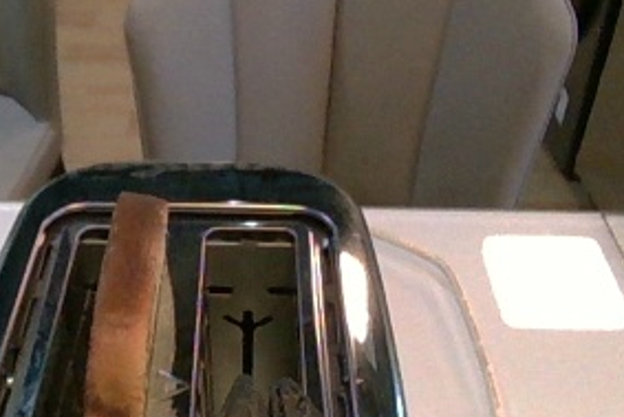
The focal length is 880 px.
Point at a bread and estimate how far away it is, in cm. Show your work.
Location: (131, 290)
Endpoints: (89, 355), (153, 363)
Apparent size = sqrt((153 - 89)^2 + (363 - 355)^2) = 64 px
Physical size ≈ 2.0 cm
Distance from the camera = focal length * physical size / apparent size = 880 * 2.0 / 64 = 27.5 cm
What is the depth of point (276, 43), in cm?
108.1
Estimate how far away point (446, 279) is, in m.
0.626
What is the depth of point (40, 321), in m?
0.329
